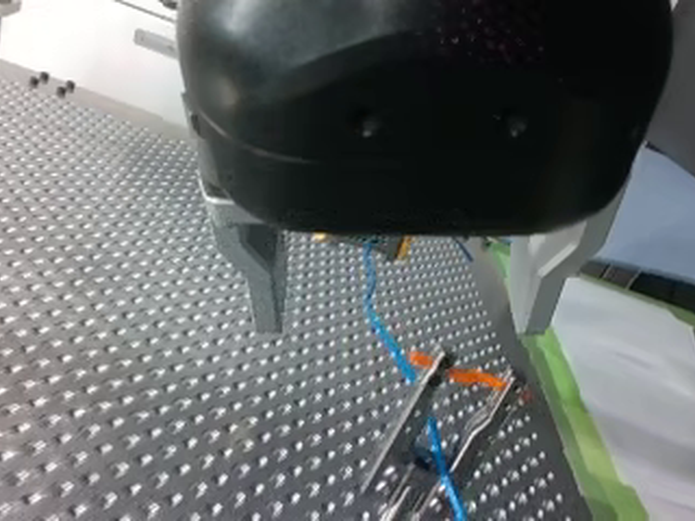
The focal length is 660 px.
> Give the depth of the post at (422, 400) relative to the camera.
204 millimeters.
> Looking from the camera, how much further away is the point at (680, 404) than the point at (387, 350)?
146 millimeters.
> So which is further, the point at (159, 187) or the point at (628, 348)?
The point at (628, 348).
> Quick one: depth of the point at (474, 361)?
553 millimeters.
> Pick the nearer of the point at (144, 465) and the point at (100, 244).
The point at (144, 465).
